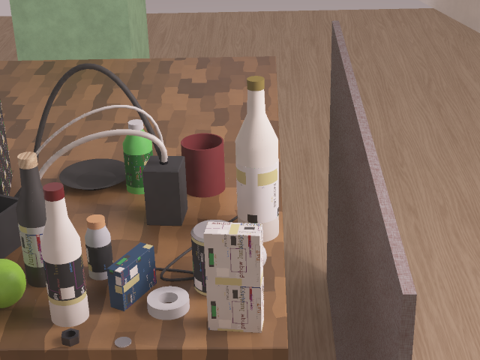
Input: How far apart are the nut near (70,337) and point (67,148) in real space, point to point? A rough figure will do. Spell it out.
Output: Forty-four centimetres.
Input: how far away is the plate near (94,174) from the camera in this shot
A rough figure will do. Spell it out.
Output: One hundred eighty-five centimetres.
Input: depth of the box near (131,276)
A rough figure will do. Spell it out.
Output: One hundred thirty-nine centimetres.
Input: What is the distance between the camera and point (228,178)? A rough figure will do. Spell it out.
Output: One hundred eighty-two centimetres.
